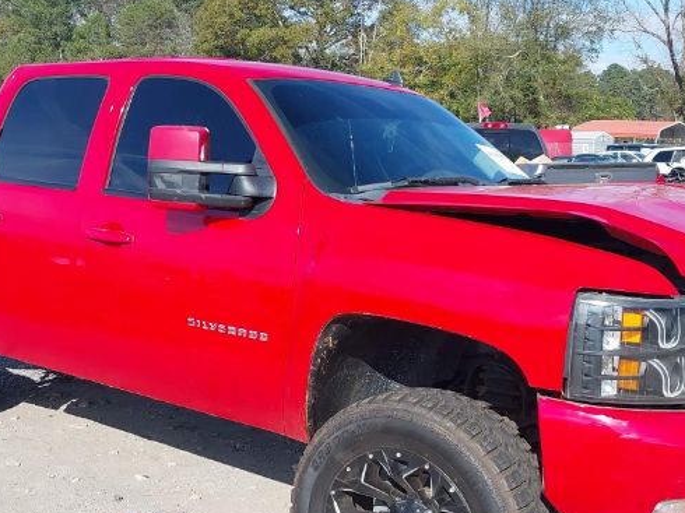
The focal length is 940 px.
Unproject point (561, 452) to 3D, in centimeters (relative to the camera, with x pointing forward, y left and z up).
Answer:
(281, -66, -59)

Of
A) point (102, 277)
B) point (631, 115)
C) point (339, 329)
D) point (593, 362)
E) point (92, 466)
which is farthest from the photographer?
point (631, 115)

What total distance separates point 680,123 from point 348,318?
167 feet

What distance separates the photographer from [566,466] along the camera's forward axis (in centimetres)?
281

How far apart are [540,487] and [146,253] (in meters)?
1.85

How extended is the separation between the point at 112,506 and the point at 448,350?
1954 millimetres

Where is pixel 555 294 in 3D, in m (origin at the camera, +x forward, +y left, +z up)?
(2.81, -0.64, -0.11)

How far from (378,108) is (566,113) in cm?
5168

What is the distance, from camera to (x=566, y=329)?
2.77 m

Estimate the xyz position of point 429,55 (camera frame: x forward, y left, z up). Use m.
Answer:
(45.14, -4.11, 9.45)

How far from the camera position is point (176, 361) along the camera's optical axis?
150 inches

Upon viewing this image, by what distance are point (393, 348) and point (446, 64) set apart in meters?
42.9

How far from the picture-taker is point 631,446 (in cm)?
272

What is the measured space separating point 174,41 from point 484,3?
23985 millimetres

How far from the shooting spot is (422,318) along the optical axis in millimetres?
3054

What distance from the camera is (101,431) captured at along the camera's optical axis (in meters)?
5.50

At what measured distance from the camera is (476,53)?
46.4 meters

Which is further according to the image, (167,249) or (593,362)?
(167,249)

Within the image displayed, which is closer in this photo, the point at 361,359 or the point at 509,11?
the point at 361,359

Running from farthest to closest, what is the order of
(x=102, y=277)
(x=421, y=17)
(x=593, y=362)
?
(x=421, y=17), (x=102, y=277), (x=593, y=362)

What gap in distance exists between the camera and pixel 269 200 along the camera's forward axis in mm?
3539

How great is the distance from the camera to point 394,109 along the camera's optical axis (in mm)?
4371

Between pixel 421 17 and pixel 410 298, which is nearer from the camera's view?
pixel 410 298
